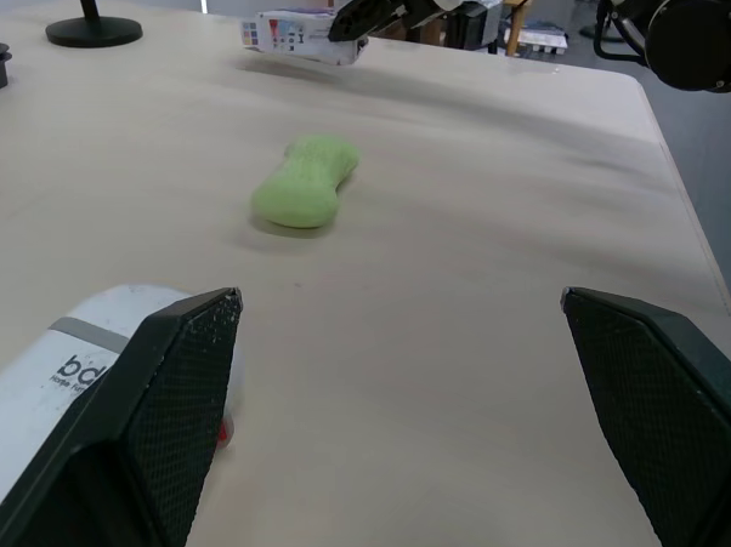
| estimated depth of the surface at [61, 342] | 14.7 cm |
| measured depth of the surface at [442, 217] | 31.2 cm |
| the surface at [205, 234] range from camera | 26.8 cm |
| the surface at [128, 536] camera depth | 6.0 cm |
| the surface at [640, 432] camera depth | 7.5 cm |
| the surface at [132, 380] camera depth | 6.4 cm |
